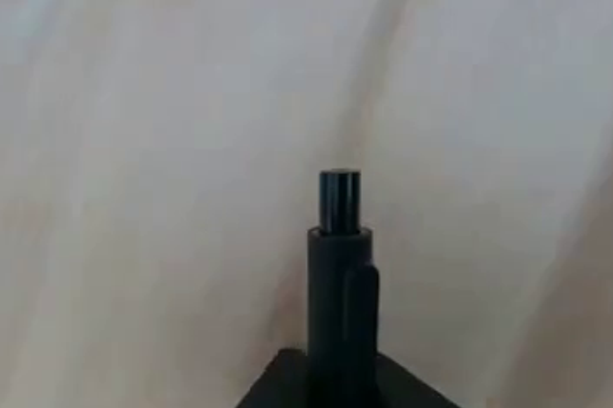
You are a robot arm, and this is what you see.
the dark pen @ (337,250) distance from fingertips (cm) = 3
